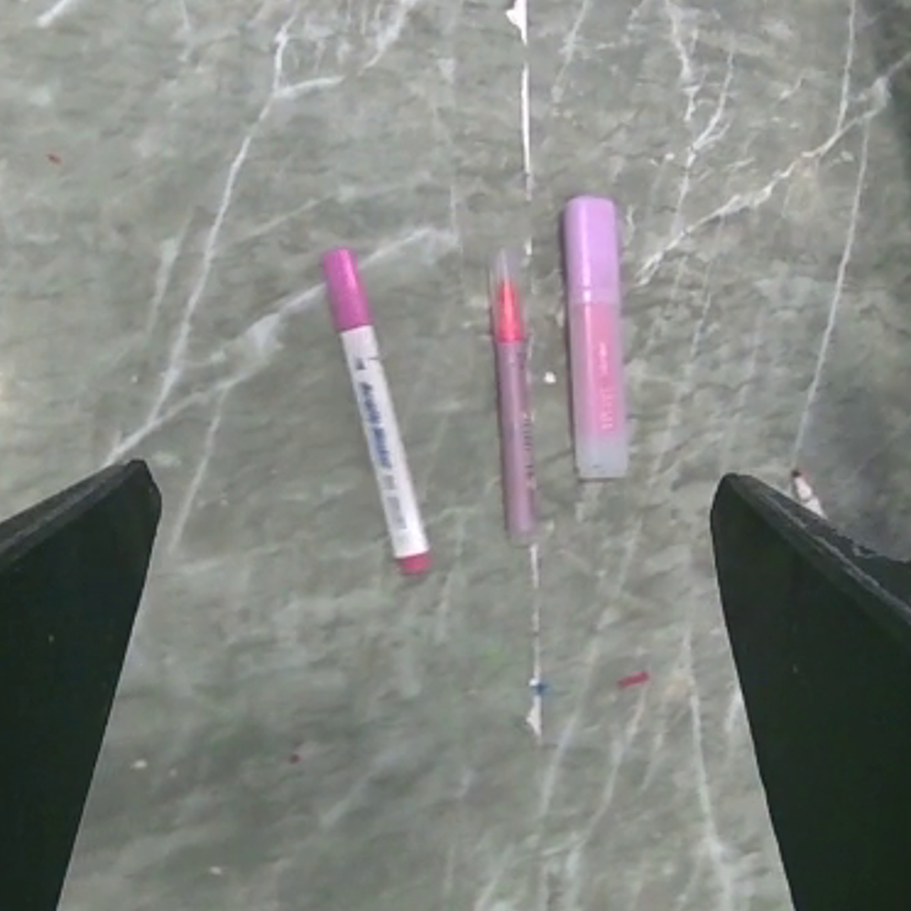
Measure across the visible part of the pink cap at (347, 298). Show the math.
Real size ≈ 3.2 cm
Edges: (335, 248), (355, 329)
Size in pixels = √((355 − 335)² + (329 − 248)²) = 83 px
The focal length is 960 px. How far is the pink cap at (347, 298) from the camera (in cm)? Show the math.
Depth = focal length × real size / size in pixels = 960 × 3.2 / 83 = 37.0 cm
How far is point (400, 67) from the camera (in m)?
0.390
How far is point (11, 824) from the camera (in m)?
0.104
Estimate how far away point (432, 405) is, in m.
0.375
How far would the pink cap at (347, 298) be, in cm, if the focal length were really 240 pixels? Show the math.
Depth = focal length × real size / size in pixels = 240 × 3.2 / 83 = 9.3 cm
